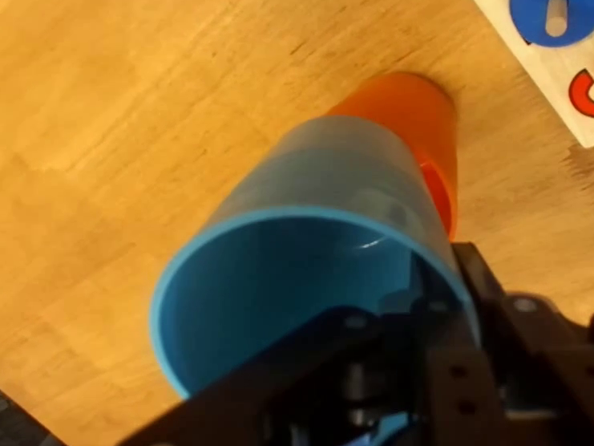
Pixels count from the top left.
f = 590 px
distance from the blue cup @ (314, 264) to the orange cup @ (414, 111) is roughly 81 millimeters
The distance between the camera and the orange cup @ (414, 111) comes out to 242 millimeters.
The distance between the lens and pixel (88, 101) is 365 millimeters.
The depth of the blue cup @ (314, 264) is 210 millimeters.
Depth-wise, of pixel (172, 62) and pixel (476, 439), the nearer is pixel (476, 439).
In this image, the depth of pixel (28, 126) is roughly 395 millimeters.
